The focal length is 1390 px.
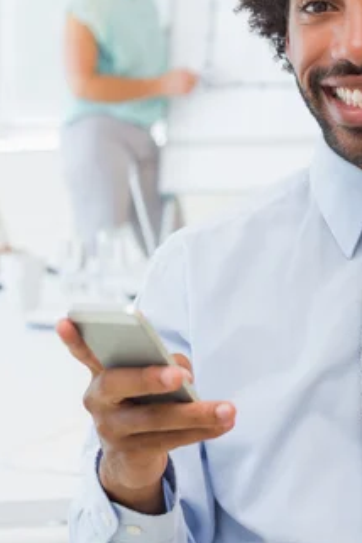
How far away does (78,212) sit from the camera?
3.83 meters

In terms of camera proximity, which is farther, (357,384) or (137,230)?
(137,230)

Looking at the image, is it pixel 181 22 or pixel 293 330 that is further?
pixel 181 22

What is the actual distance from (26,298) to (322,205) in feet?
3.99

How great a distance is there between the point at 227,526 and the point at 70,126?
2719 mm

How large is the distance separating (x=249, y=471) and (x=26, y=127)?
5193 millimetres

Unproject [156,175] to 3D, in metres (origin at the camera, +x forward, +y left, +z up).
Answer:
(3.90, 0.07, 0.27)

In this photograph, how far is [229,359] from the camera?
43.0 inches

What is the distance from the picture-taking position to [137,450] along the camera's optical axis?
0.93 metres

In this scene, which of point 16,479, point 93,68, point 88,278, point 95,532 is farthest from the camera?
point 93,68

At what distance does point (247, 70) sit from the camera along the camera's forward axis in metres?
3.73

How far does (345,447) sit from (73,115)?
8.90 feet

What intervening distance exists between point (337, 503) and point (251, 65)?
9.13ft

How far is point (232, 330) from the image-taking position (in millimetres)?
1094

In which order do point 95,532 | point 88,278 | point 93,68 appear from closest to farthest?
1. point 95,532
2. point 88,278
3. point 93,68

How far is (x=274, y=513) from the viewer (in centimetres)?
105

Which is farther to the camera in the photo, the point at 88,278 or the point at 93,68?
the point at 93,68

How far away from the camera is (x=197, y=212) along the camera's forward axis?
5.30 meters

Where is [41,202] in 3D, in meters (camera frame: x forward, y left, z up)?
(5.78, 0.58, 0.29)

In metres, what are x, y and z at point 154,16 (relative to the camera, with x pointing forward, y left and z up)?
(3.80, 0.07, 0.70)

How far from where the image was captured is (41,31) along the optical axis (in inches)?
246

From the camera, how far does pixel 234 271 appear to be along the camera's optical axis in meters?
1.12

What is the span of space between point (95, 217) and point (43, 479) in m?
2.51
